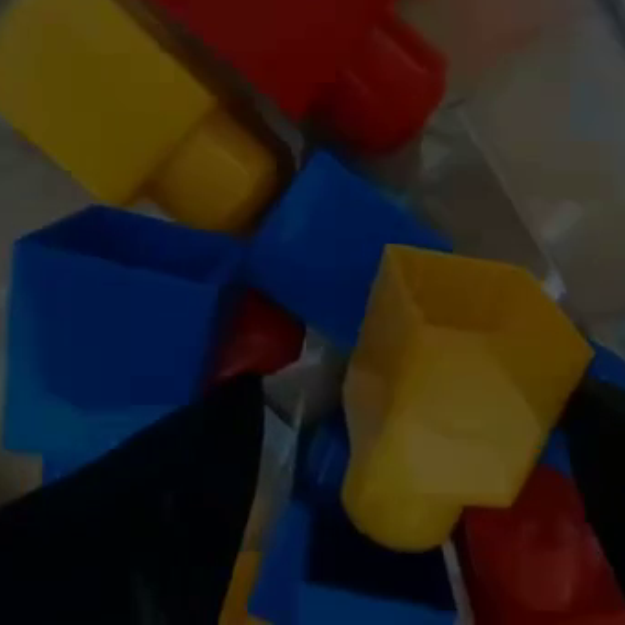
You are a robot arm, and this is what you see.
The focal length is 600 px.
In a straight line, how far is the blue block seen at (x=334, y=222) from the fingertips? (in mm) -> 40
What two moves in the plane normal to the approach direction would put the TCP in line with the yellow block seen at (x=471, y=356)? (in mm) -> right by 6 and up by 15
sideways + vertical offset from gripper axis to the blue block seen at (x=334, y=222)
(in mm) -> left by 17 and up by 29
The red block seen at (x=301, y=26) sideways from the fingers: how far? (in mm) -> left by 22
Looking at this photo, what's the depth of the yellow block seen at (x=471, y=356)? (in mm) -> 94
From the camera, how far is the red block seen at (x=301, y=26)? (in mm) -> 106
